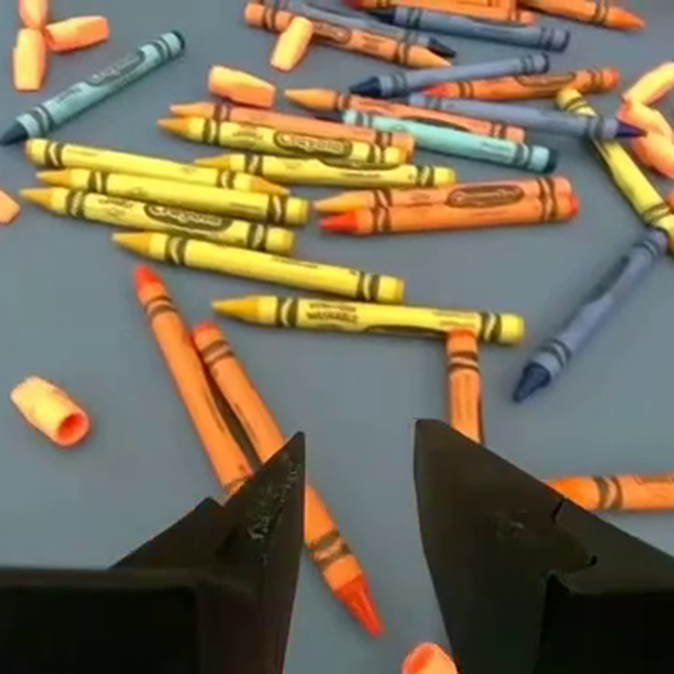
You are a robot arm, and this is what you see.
The estimated width of the short orange stub at (49,410) is 1 cm.
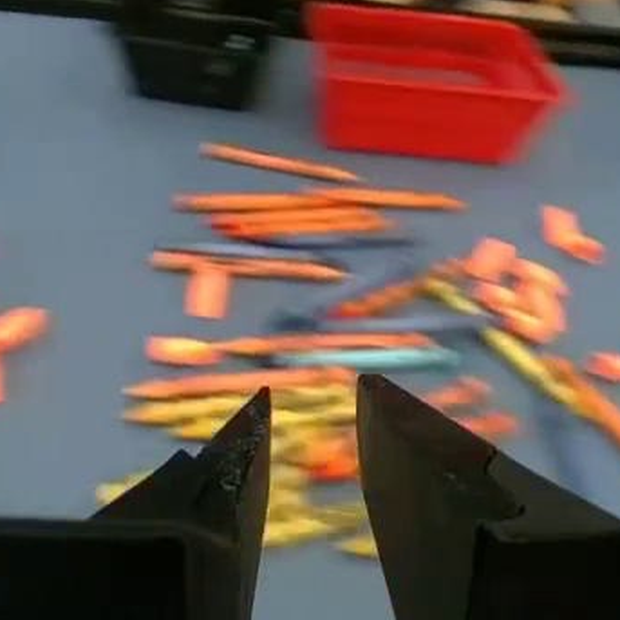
The estimated width of the small bin at (443,89) is 15 cm.
